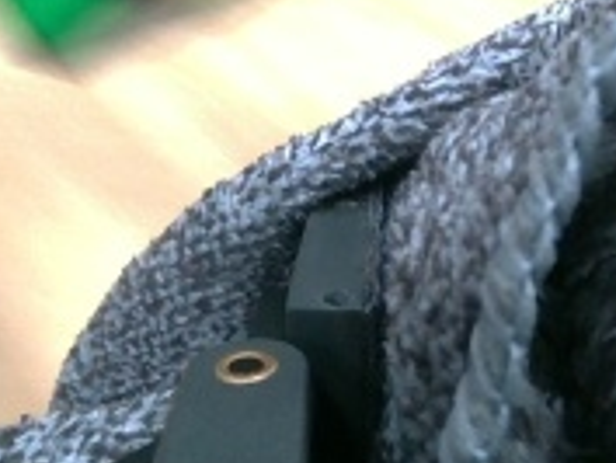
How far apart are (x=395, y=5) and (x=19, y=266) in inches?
10.59

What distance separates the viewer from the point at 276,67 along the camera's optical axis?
13.53 inches

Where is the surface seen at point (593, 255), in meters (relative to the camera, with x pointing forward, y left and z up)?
(0.073, -0.029, -0.002)

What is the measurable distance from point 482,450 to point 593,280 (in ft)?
0.069

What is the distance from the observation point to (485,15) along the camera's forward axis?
425mm

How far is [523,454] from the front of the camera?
0.231ft

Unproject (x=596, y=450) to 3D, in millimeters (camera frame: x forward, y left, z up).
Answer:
(71, -28, -21)

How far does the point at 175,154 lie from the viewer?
28.1 centimetres

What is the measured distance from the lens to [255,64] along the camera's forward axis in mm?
343

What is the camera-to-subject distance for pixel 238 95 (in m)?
0.319

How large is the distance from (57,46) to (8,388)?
0.118 m

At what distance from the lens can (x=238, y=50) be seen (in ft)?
1.152

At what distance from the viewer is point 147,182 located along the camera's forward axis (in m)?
0.267

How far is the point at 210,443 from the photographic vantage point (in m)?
0.062

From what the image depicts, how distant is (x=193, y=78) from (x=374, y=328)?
268 millimetres

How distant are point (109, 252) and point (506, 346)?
18.9 centimetres

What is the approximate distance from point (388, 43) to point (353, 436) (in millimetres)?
326

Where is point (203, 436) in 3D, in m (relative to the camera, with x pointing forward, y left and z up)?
(0.063, 0.008, -0.017)
